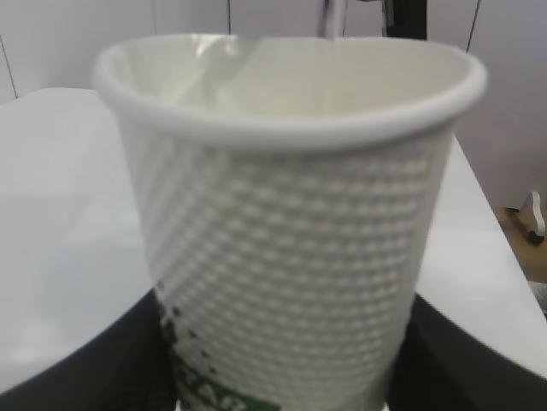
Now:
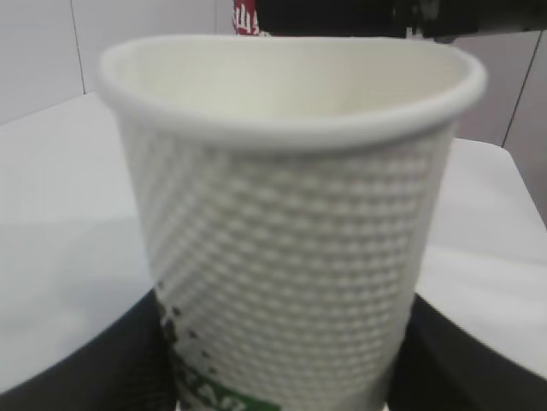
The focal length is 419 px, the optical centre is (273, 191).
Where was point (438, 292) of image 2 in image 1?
hidden
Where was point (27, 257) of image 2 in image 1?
out of view
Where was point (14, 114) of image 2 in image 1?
out of view
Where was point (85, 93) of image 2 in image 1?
[17, 98]
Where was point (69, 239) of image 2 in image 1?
[4, 252]
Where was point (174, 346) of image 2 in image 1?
on the gripper
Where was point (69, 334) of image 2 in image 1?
[7, 351]
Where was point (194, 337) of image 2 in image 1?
on the gripper
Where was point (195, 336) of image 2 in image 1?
on the gripper
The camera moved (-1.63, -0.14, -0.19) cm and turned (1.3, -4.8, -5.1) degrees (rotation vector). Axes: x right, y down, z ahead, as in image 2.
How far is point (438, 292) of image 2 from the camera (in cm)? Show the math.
Match in image 1: hidden, so can't triangulate
Estimated depth ≈ 29.4 cm
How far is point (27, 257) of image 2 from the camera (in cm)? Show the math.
Match in image 1: out of view, so can't triangulate
Estimated depth ≈ 29.5 cm
